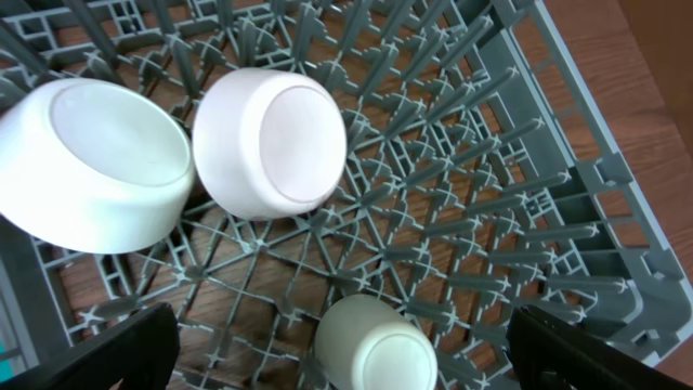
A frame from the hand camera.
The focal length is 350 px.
Given 0.1 m, is the point at (201,299) nearer the camera than that?
no
Let me know the depth of the small cup @ (378,347). Reply in plain English.
Looks like 0.209 m.
What's the distance to the point at (302,173) from the camera position? Reply in plain English.
It's about 0.246 m away.
At what distance from the camera does the point at (601,57) appear? Reply in plain English.
0.461 m or so.
Camera distance of the point at (645,298)? Reply in plain English.
It's 0.327 m away.
From where this photo was taken, how far away is the point at (296,166)? Reply in plain English.
Roughly 0.243 m.
How far is the small cup @ (378,347) to the point at (201,299)? Reply in plain English.
I get 0.164 m.
Estimate the real-world distance between the point at (515,166) and the point at (296,166). Reply in plain English.
My estimate is 0.272 m.
